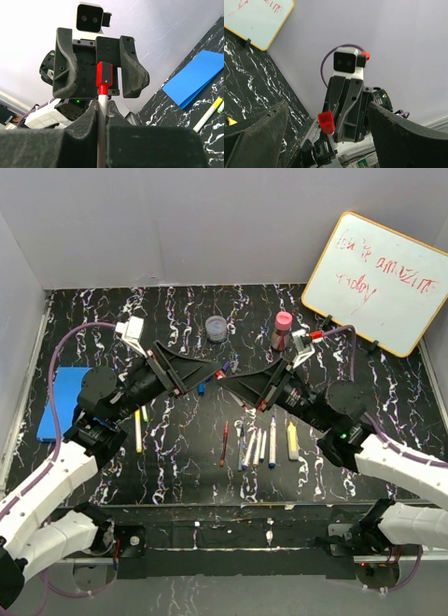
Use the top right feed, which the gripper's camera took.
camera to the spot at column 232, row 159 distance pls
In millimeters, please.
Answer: The distance between the lens and the spot at column 232, row 159 is 59 millimeters.
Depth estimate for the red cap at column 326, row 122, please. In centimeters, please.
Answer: The camera is separated from the red cap at column 326, row 122 by 14.0 centimeters.
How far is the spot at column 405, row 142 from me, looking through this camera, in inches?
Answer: The distance from the camera to the spot at column 405, row 142 is 2.9 inches.
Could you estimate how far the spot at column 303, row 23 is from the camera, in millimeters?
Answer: Seen from the camera, the spot at column 303, row 23 lies at a depth of 727 millimeters.
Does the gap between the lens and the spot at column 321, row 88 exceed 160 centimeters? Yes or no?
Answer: No.
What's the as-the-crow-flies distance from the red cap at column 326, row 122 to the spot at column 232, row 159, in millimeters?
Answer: From the red cap at column 326, row 122 to the spot at column 232, row 159 it is 88 millimeters.
